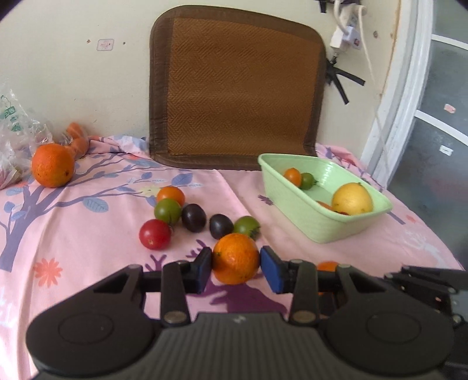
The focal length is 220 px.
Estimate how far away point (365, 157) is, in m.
0.63
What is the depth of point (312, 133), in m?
0.51
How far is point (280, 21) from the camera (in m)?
0.33
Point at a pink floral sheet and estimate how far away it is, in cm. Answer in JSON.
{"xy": [65, 238], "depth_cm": 16.6}
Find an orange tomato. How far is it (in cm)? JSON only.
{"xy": [174, 193], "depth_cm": 23.7}
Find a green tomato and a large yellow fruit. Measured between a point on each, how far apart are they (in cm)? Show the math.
Green tomato: pixel (168, 210), depth ≈ 21.0 cm
Large yellow fruit: pixel (351, 199), depth ≈ 26.7 cm
Difference across the image ≈ 22.3 cm
Depth difference = 26.7 − 21.0 = 5.7 cm
Total distance = √(difference across the image² + depth difference²) = √(22.3² + 5.7²) = 23.0 cm
